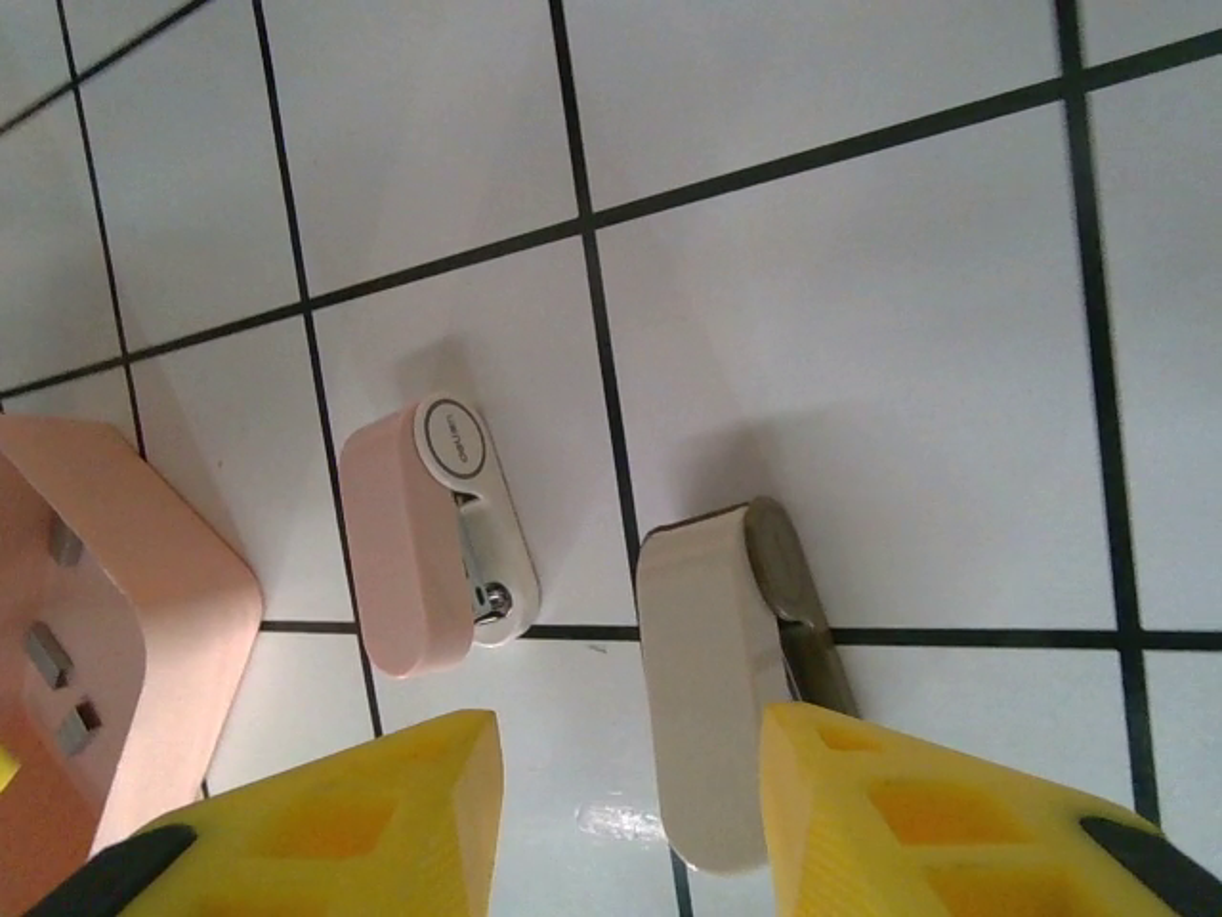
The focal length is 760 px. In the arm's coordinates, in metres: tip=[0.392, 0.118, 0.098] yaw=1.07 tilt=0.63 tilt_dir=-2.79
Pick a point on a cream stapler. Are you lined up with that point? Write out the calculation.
Cream stapler: at (736, 639)
Spot straight below the gripper: (751, 642)
Error right in the image ≈ -0.002 m
Error up in the image ≈ 0.001 m
Image right, in the arm's axes = (cos(yaw), sin(yaw)) = (cos(1.07), sin(1.07)) = (0.480, 0.877)
Image up, in the arm's axes = (-sin(yaw), cos(yaw)) = (-0.877, 0.480)
Move = error right · image right + error up · image up = -0.002 · (0.480, 0.877) + 0.001 · (-0.877, 0.480) = (-0.002, -0.001) m
Goal = tip + move = (0.392, 0.118) + (-0.002, -0.001) = (0.390, 0.117) m
Distance to move = √((-0.002)² + (-0.001)²) = 0.002 m
Lined up (within 0.02 m)? 0.002 < 0.02, so yes
